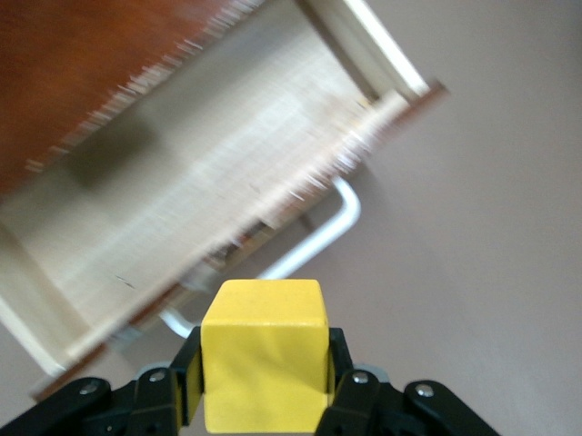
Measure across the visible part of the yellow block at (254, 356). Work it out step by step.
Actual size ≈ 4.7 cm
Opposite edges: (203, 356), (327, 356)
Apparent size = 327 − 203 = 124 px
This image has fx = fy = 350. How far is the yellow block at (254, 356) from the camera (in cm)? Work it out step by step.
Distance = focal length × actual size / apparent size = 350 × 4.7 / 124 = 13.3 cm
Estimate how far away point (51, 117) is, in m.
0.20
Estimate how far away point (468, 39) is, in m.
0.41
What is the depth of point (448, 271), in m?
0.41
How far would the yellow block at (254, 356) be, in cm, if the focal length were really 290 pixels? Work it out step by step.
Distance = focal length × actual size / apparent size = 290 × 4.7 / 124 = 11.0 cm
